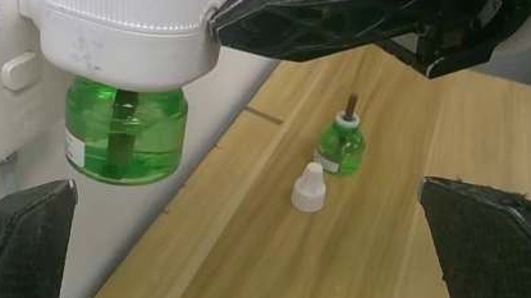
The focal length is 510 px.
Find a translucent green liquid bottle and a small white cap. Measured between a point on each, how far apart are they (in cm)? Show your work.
Translucent green liquid bottle: at (124, 134), depth ≈ 16.8 cm
Small white cap: at (309, 188), depth ≈ 41.7 cm
Gap across the image ≈ 11.7 cm
Depth gap = 41.7 − 16.8 = 24.9 cm
Straight-line distance = √(gap across the image² + depth gap²) = √(11.7² + 24.9²) = 27.5 cm
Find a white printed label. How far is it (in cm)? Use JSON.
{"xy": [76, 147], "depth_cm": 17.7}
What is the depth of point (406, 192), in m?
0.45
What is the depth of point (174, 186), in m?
0.45
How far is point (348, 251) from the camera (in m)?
0.40
